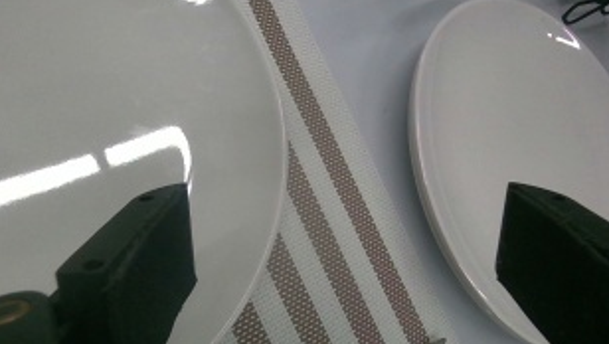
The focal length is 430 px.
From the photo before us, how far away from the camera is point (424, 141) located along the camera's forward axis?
0.638 feet

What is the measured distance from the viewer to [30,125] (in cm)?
14.3

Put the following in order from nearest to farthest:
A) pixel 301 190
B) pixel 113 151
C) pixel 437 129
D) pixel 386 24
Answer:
pixel 113 151, pixel 301 190, pixel 437 129, pixel 386 24

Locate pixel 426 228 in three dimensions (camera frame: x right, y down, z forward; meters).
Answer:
(0.061, 0.028, 0.214)

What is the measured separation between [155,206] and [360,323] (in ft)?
0.422

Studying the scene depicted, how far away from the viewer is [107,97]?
15.6cm

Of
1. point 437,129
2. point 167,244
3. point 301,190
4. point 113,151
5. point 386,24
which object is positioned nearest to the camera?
point 167,244

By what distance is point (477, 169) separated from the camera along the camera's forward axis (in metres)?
0.232

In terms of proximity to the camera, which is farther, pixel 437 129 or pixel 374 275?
pixel 437 129

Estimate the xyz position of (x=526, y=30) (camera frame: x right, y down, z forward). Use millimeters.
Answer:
(140, -89, 271)

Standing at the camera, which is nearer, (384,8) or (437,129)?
(437,129)

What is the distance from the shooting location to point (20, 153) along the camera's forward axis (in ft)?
0.456

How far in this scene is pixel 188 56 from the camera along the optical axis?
0.172 meters

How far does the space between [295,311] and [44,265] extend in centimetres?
9.1

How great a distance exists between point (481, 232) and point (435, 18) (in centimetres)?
13.1

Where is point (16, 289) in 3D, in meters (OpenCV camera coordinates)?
(-0.087, 0.036, 0.128)

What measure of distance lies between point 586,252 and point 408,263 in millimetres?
135

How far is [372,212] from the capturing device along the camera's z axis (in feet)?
0.660

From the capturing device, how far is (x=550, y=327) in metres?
0.080

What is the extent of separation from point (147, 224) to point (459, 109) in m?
0.199

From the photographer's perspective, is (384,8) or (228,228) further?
(384,8)

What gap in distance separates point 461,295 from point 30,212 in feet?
0.624

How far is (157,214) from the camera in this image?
0.258 feet
